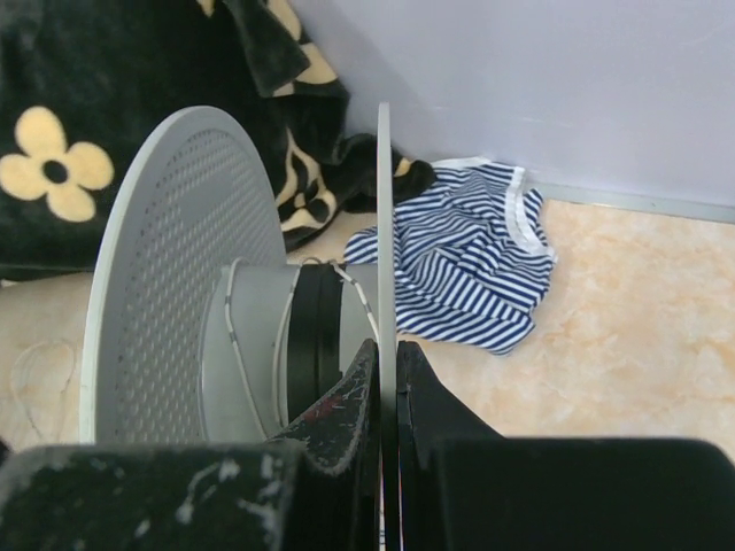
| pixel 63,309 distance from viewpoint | 0.66 m |
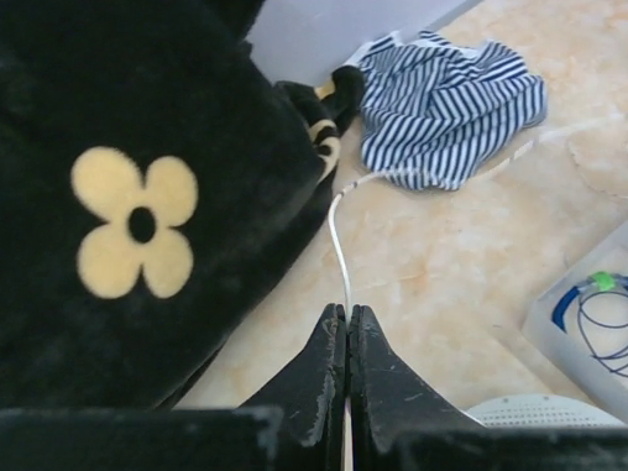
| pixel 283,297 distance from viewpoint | 0.54 m |
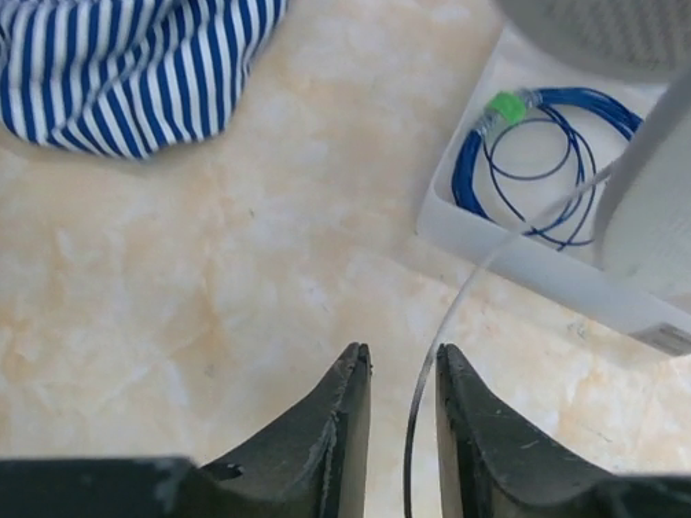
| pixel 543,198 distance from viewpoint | 0.33 m |
